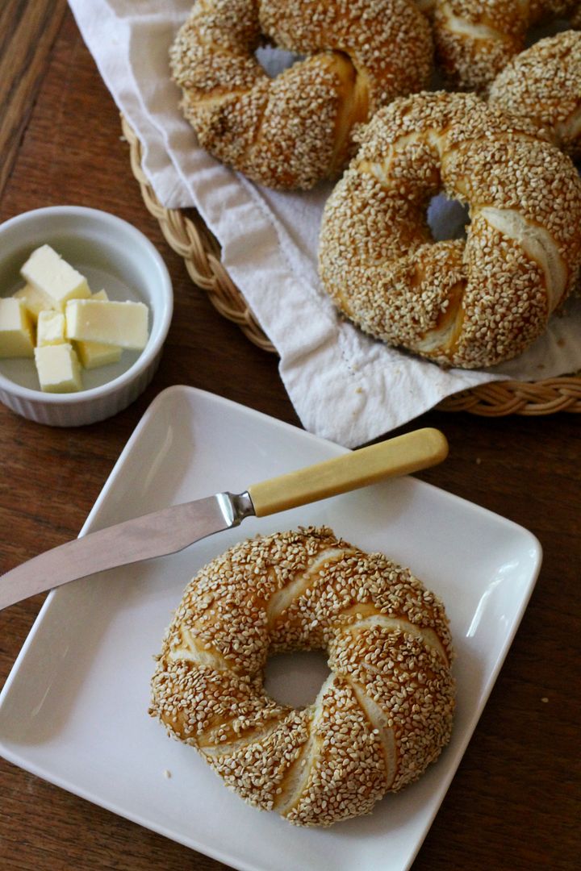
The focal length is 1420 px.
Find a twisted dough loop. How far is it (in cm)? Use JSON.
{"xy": [349, 706], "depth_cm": 56.9}
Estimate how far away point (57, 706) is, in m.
0.60
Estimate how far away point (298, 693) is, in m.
0.60
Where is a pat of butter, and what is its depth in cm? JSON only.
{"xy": [108, 322], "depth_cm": 62.7}
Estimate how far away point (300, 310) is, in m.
0.66
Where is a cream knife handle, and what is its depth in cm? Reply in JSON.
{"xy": [351, 471], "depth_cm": 61.2}
